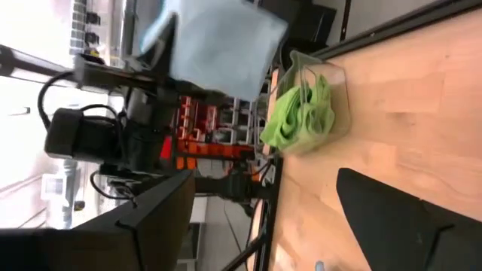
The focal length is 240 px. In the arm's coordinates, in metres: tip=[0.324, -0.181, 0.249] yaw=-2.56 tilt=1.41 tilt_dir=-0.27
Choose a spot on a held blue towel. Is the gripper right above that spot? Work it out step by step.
Held blue towel: at (218, 49)
Where the gripper would land: right of the image
Error right in the image ≈ -0.100 m
Error up in the image ≈ 0.182 m
Image right, in the arm's axes = (cos(yaw), sin(yaw)) = (cos(-2.56), sin(-2.56)) = (-0.836, -0.549)
Image up, in the arm's axes = (-sin(yaw), cos(yaw)) = (0.549, -0.836)
Move = error right × image right + error up × image up = -0.100 × (-0.836, -0.549) + 0.182 × (0.549, -0.836) = (0.184, -0.097) m
Goal = tip + move = (0.324, -0.181) + (0.184, -0.097) = (0.508, -0.278) m
Length of the move = √(0.184² + (-0.097)²) = 0.208 m
Lined up (within 0.02 m)? 0.208 ≥ 0.02, so no
